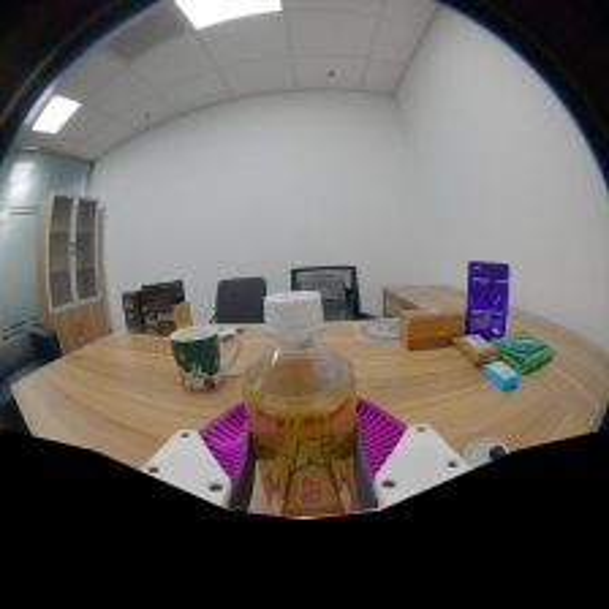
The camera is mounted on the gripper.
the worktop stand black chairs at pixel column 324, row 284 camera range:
1357 mm
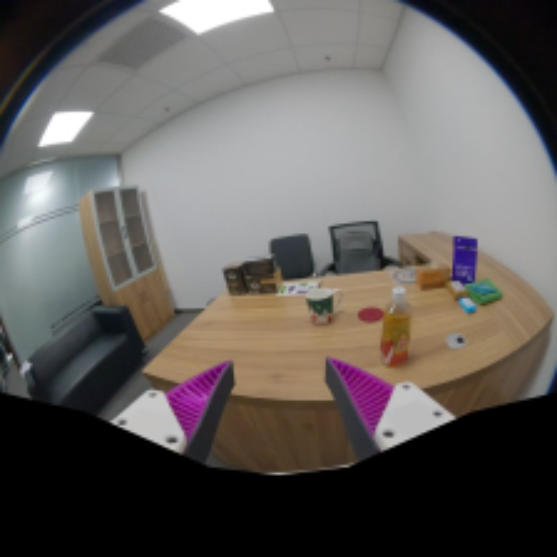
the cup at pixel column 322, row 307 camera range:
667 mm
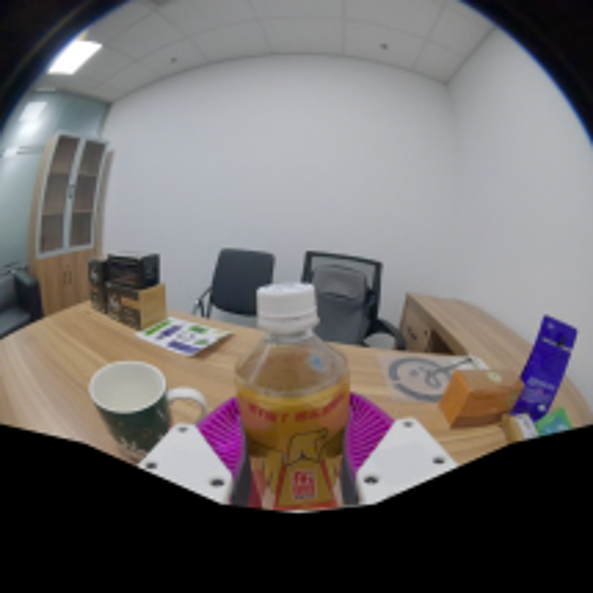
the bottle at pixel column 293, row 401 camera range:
89 mm
